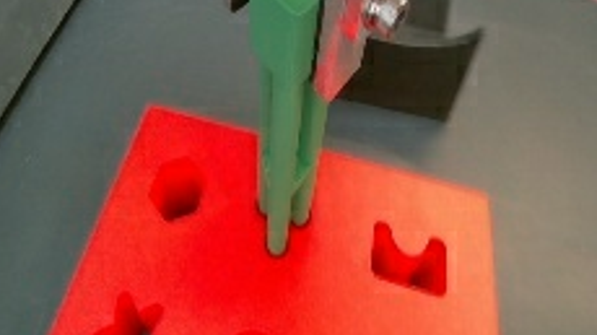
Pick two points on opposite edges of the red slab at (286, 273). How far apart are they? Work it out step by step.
Real size ~ 23.5 cm
Edge pixels: (76, 273), (491, 273)
Apparent size = 491 - 76 = 415 px
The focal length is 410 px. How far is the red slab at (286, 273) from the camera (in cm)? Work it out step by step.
Distance = focal length * real size / apparent size = 410 * 23.5 / 415 = 23.2 cm
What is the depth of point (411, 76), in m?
0.323
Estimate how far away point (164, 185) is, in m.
0.271
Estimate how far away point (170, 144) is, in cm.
27.3
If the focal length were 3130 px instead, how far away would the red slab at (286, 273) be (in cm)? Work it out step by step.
Distance = focal length * real size / apparent size = 3130 * 23.5 / 415 = 177.2 cm
